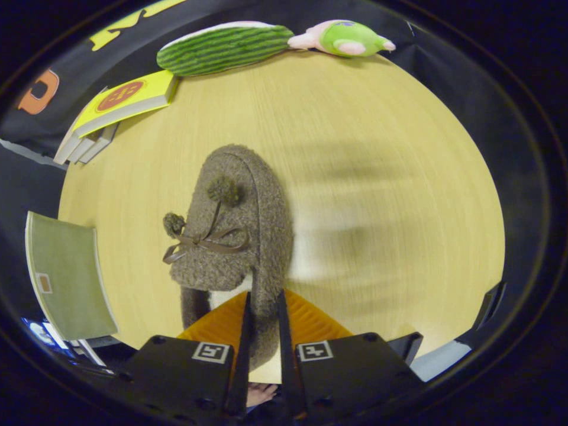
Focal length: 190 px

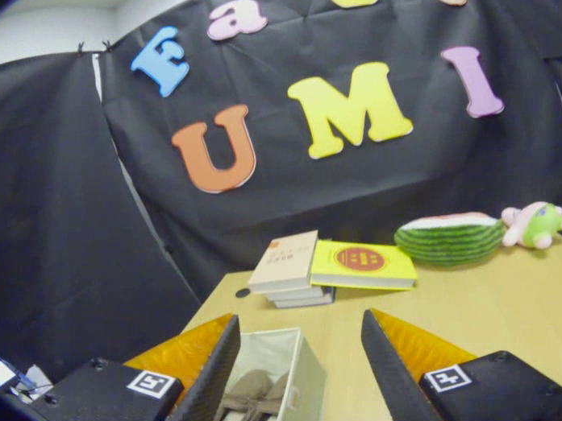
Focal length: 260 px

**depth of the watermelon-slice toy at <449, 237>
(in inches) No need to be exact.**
22in.

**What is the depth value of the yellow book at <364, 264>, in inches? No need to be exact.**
24in from the camera.

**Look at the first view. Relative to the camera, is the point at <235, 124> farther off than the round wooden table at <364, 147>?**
Yes

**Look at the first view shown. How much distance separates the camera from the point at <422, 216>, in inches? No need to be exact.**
Close to 7in.

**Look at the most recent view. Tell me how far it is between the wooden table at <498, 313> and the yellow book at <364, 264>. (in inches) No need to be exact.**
Around 14in, point to point.

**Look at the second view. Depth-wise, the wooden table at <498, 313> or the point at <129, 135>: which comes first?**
The wooden table at <498, 313> sits closer.

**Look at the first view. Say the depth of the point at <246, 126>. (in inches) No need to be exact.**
I'd estimate 10in.

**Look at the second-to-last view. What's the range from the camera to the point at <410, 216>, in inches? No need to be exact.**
Depth: 7in.

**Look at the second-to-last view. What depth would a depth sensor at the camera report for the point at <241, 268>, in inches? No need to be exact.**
The camera is 6in from the point at <241, 268>.

